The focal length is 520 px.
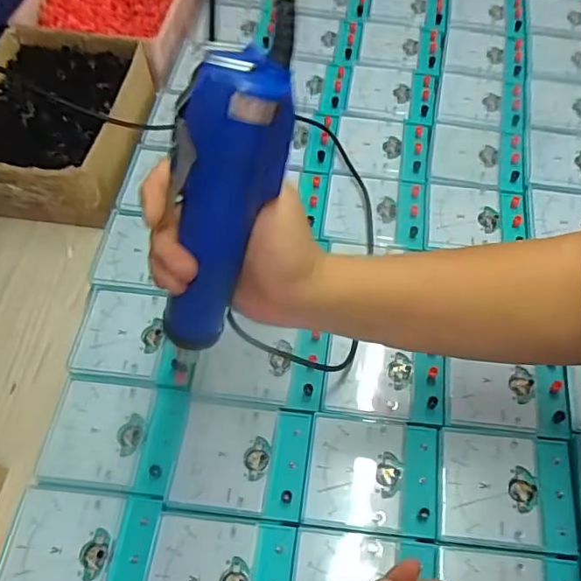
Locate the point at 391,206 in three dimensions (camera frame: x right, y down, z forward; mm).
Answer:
(117, -90, 608)

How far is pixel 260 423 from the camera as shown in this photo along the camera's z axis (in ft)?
1.515

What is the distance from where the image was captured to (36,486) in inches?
17.12

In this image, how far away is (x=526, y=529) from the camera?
1.274ft

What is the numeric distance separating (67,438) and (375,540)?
28.2 centimetres

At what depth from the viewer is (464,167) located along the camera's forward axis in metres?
0.645

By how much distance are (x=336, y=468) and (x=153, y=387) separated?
7.29 inches

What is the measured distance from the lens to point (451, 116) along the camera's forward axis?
70.0 centimetres

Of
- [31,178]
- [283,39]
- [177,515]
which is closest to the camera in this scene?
[283,39]

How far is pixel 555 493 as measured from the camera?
408 mm

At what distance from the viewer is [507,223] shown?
0.589 metres

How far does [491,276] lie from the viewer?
0.332 m

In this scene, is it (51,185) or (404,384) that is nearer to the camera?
(404,384)

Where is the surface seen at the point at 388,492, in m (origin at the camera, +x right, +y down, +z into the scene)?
(0.084, 0.172, 0.418)

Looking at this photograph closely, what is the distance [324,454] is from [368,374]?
8.8 centimetres

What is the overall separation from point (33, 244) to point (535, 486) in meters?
0.584

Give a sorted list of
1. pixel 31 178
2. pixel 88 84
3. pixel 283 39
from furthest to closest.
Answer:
pixel 88 84, pixel 31 178, pixel 283 39

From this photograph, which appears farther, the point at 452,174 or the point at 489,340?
the point at 452,174

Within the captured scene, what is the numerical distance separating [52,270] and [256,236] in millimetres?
392

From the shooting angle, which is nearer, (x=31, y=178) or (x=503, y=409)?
(x=503, y=409)

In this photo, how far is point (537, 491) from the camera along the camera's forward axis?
1.343 feet

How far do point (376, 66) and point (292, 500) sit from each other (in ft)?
1.932

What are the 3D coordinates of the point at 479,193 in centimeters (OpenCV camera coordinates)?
(22.0, -10.7, 61.8)
